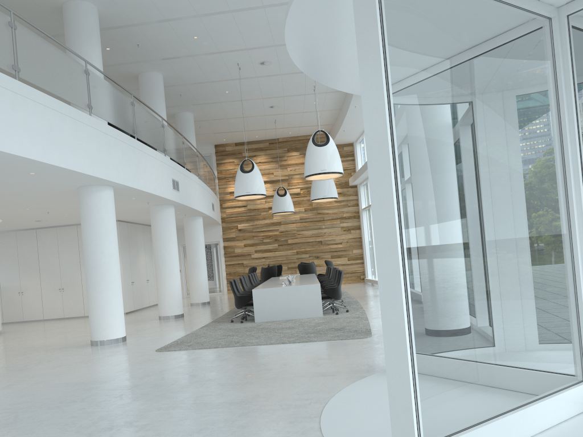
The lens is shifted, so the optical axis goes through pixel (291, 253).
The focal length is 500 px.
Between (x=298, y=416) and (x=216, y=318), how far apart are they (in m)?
8.72

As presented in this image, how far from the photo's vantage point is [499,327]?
91.7 inches

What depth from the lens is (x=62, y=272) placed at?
1666cm

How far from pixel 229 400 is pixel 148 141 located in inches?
325

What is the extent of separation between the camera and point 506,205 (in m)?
2.28

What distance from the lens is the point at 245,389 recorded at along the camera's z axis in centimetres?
541

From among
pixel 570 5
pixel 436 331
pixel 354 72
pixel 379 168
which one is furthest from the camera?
pixel 354 72

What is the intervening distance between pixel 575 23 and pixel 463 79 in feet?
1.59

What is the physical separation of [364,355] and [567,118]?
4858 millimetres

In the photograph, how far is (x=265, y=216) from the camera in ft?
73.5

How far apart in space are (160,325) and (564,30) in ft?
37.1

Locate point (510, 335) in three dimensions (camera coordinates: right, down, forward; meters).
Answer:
(1.00, 0.37, 2.30)

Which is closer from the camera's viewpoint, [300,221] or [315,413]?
[315,413]

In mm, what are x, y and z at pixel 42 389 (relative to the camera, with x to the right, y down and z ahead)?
(-3106, 1697, 6296)

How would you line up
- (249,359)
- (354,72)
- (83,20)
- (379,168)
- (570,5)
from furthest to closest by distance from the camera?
(83,20) → (249,359) → (354,72) → (379,168) → (570,5)

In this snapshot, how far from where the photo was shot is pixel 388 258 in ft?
8.93

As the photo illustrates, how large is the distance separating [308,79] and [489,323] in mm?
14090

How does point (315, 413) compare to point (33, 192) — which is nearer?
point (315, 413)

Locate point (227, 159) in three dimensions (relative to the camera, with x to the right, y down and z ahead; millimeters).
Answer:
(-2861, -4221, 22556)

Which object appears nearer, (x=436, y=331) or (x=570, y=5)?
(x=570, y=5)

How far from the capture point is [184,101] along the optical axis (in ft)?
53.5

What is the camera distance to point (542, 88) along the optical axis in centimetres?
218

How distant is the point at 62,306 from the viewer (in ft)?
54.7
